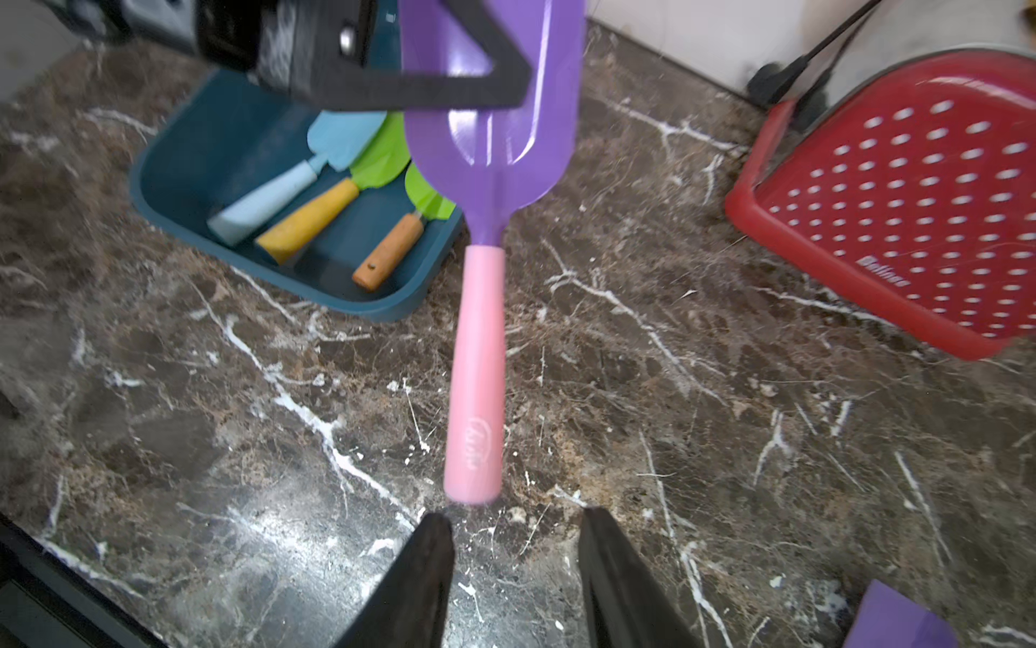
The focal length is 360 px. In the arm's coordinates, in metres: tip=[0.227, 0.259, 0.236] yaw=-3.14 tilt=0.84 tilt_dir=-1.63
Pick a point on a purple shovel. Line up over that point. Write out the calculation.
Purple shovel: pixel (491, 158)
Spot straight below the gripper: (499, 491)
Offset right in the image ≈ -0.012 m
Offset up in the image ≈ 0.129 m
Image right, in the arm's axes = (cos(yaw), sin(yaw)) = (cos(-3.14), sin(-3.14)) = (-1.000, -0.002)
Image up, in the arm's axes = (-sin(yaw), cos(yaw)) = (0.002, -1.000)
Move = offset right × image right + offset up × image up = -0.012 × (-1.000, -0.002) + 0.129 × (0.002, -1.000) = (0.012, -0.129) m
Target = tip + move = (0.227, 0.259) + (0.012, -0.129) = (0.239, 0.130) m
Length of the move = √(0.012² + (-0.129)²) = 0.130 m
Lined up before moving (within 0.02 m)? 0.130 ≥ 0.02, so no
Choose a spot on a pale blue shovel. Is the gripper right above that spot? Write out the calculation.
Pale blue shovel: pixel (340, 136)
Spot straight below the gripper: (499, 491)
Offset right in the image ≈ -0.170 m
Offset up in the image ≈ 0.307 m
Image right, in the arm's axes = (cos(yaw), sin(yaw)) = (cos(-3.14), sin(-3.14)) = (-1.000, -0.002)
Image up, in the arm's axes = (-sin(yaw), cos(yaw)) = (0.002, -1.000)
Move = offset right × image right + offset up × image up = -0.170 × (-1.000, -0.002) + 0.307 × (0.002, -1.000) = (0.171, -0.307) m
Target = tip + move = (0.227, 0.259) + (0.171, -0.307) = (0.398, -0.048) m
Length of the move = √(0.171² + (-0.307)²) = 0.351 m
Lined up (within 0.02 m)? 0.351 ≥ 0.02, so no
